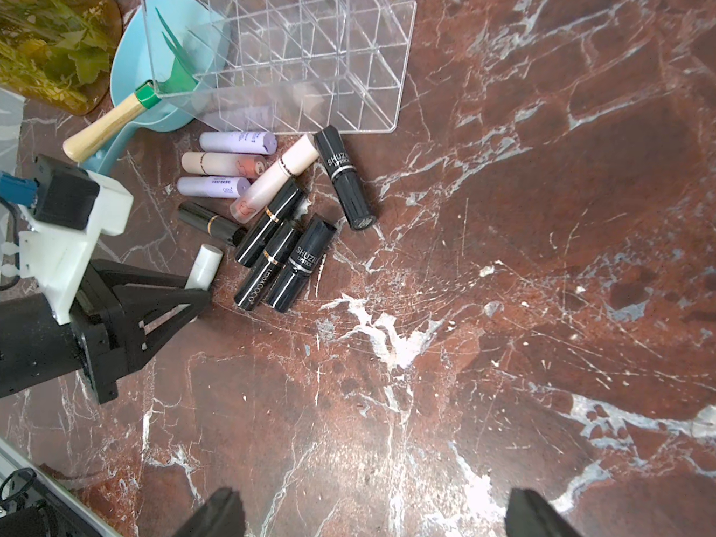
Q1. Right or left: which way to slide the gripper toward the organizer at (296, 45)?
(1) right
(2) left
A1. (2)

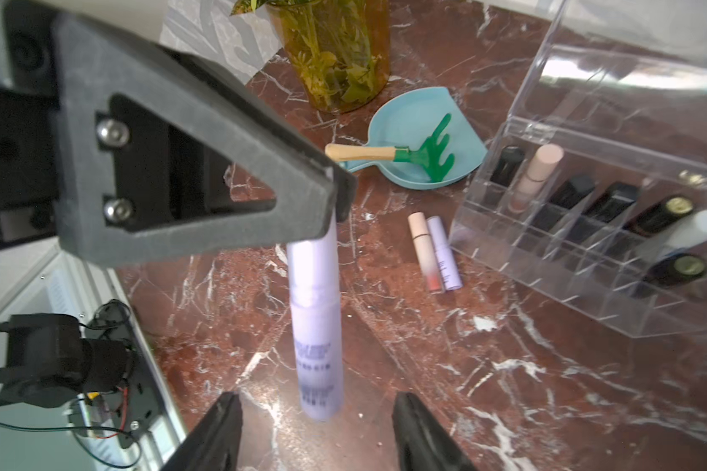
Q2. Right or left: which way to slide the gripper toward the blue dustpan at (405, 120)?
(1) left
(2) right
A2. (2)

